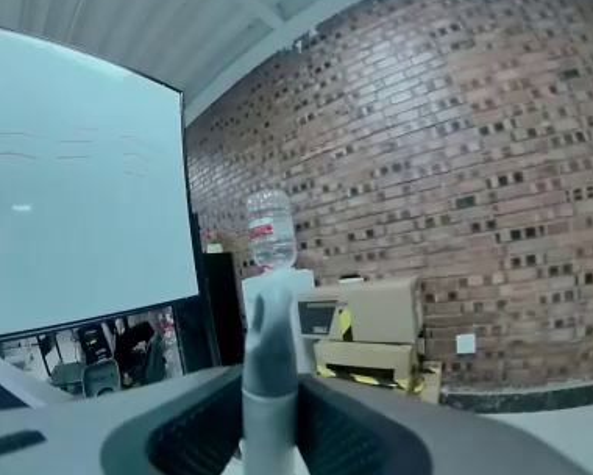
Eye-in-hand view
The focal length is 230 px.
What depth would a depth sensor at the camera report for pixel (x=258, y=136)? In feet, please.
5.4 feet.
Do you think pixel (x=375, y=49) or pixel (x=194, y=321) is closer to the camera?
Pixel (x=375, y=49).
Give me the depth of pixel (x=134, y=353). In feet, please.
5.5 feet.
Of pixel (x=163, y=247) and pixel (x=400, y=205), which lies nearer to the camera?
Pixel (x=163, y=247).
